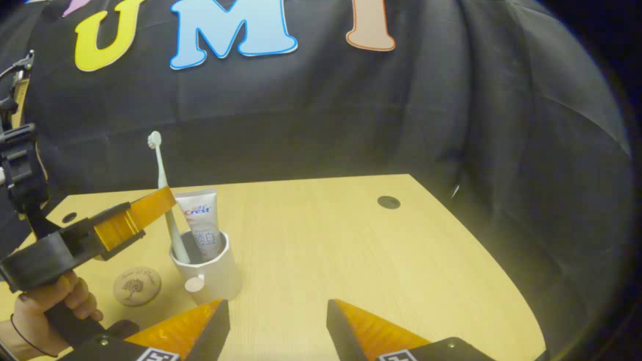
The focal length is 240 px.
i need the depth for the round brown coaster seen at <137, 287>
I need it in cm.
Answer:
~24.0 cm
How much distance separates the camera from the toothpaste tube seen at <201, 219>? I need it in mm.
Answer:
~229 mm
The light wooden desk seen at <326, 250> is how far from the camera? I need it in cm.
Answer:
~37.9 cm
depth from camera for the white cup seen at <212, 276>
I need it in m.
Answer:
~0.222 m
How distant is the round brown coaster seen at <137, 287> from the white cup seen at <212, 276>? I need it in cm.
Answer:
~16.4 cm
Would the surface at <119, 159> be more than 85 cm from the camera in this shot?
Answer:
No
